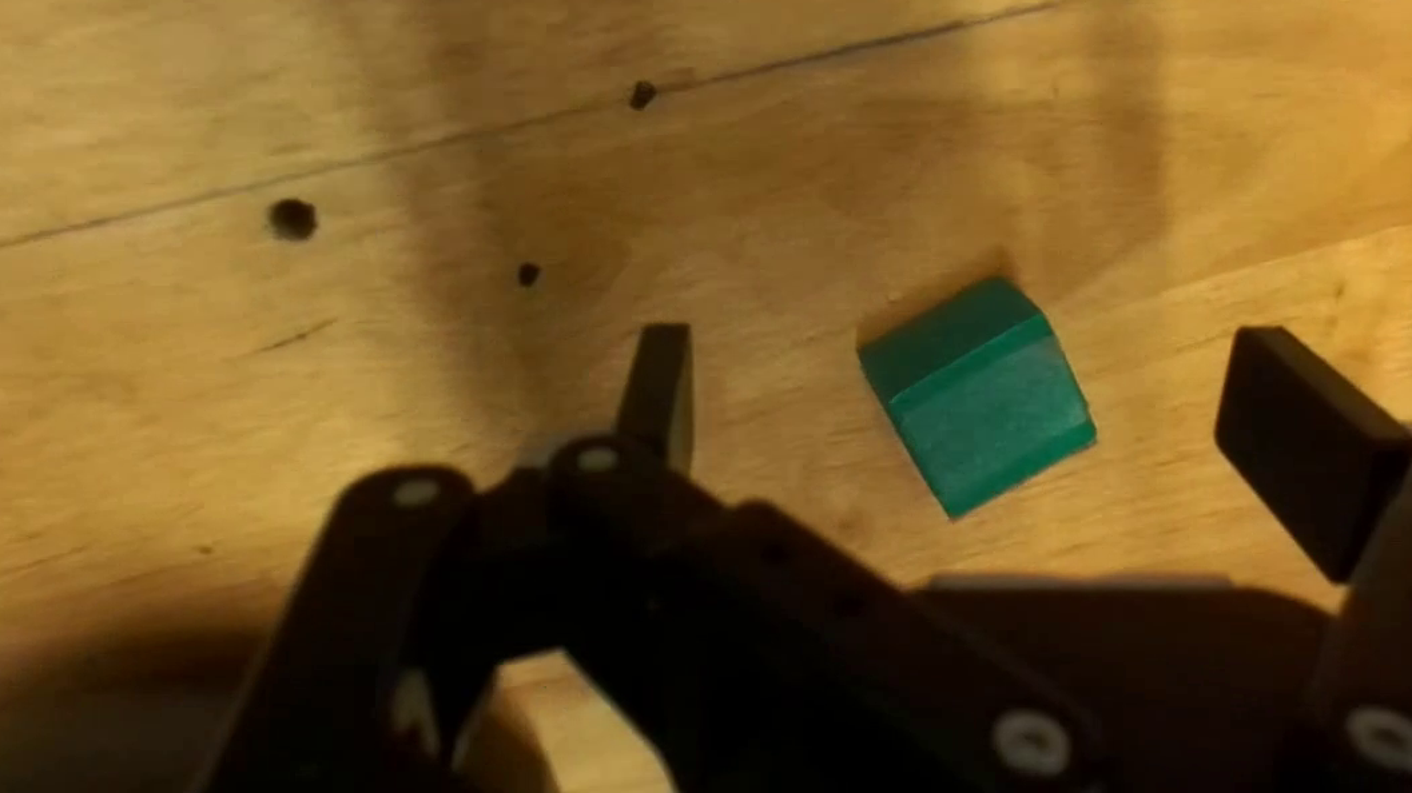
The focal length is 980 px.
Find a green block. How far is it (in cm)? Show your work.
Position in the image: (969, 370)
Edges: (934, 308), (1028, 478)
Span in pixels = sqrt((1028 - 934)^2 + (478 - 308)^2) = 194 px
Actual span: about 4.6 cm
Distance = focal length * actual span / span in pixels = 980 * 4.6 / 194 = 23.2 cm
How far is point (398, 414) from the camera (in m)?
0.219
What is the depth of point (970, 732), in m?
0.069
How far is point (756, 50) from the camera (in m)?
0.208
